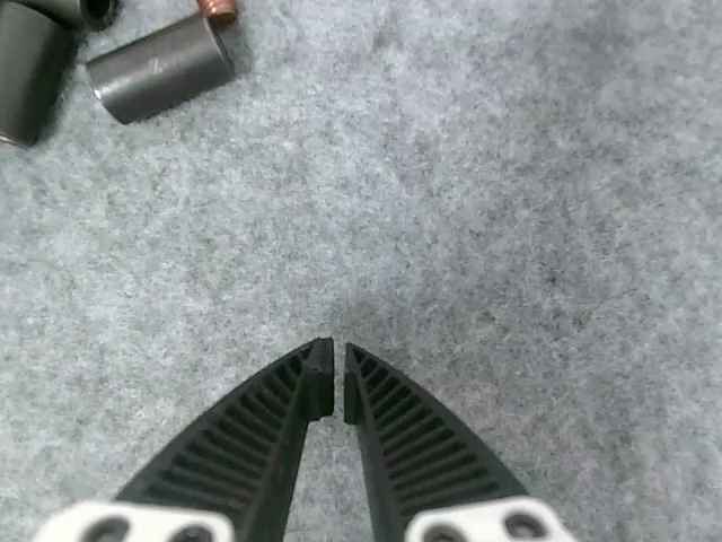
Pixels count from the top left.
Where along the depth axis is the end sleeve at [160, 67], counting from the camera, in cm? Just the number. 13
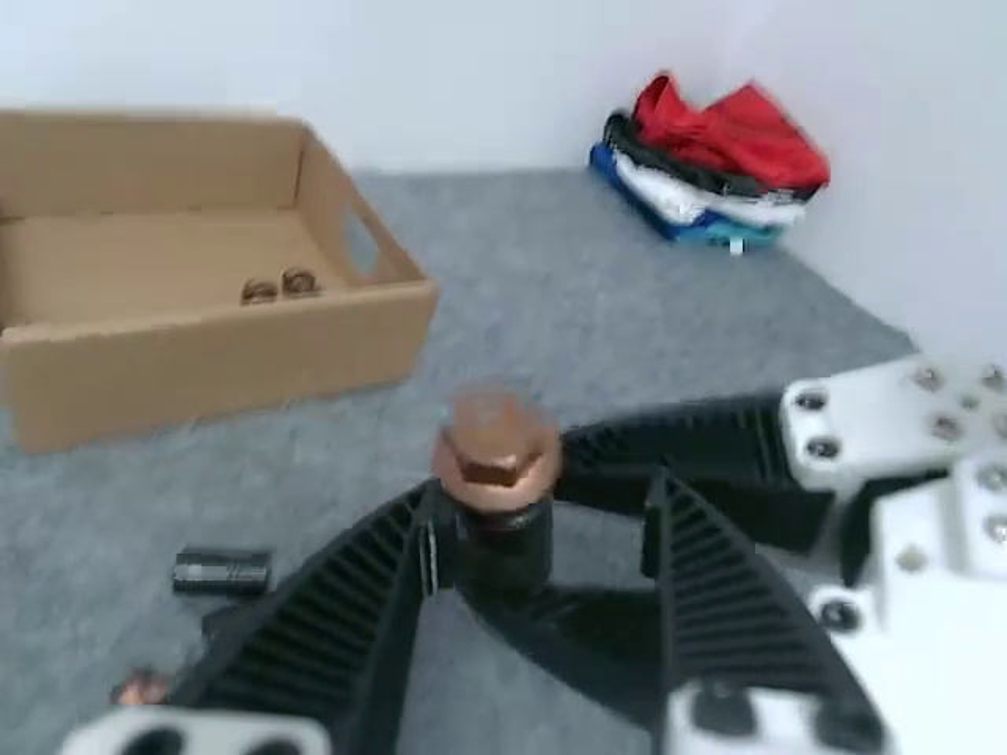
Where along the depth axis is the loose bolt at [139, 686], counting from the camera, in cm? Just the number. 24
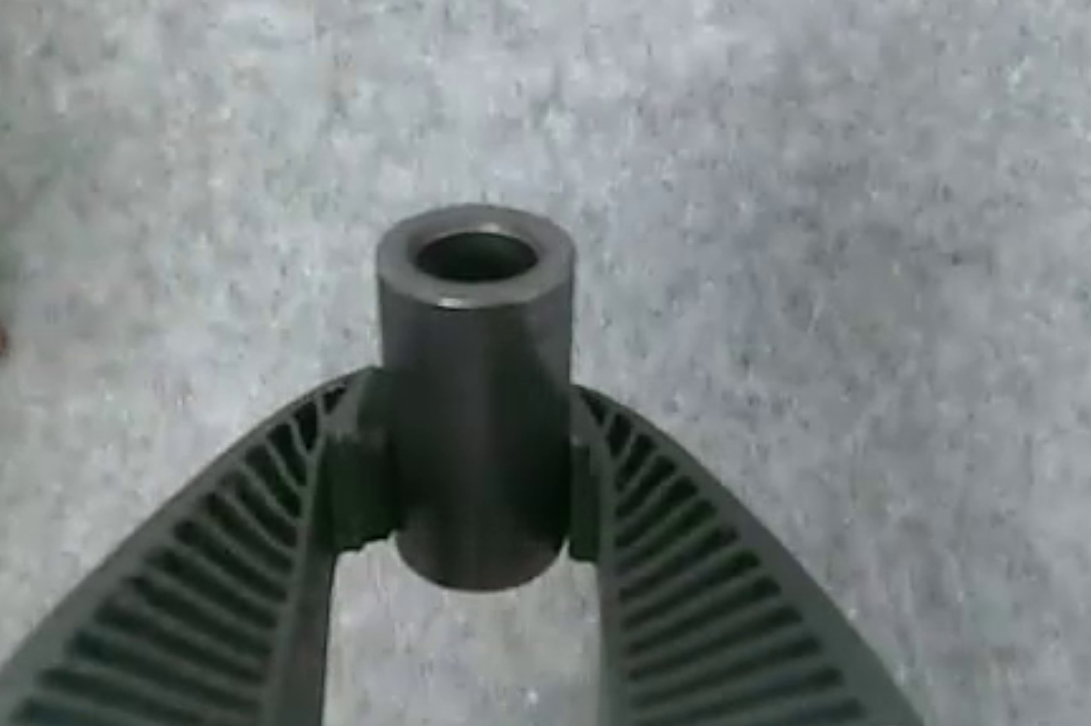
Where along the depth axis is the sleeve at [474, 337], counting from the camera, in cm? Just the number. 11
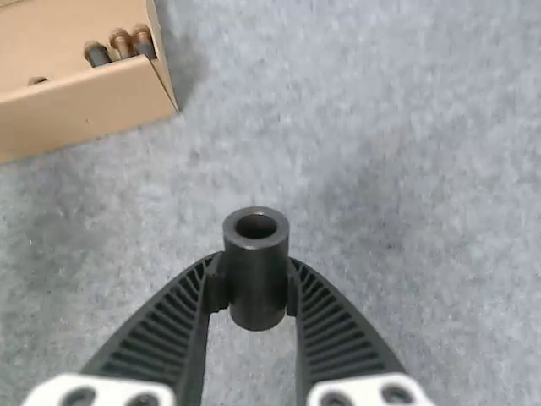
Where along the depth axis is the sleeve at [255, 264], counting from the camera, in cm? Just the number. 11
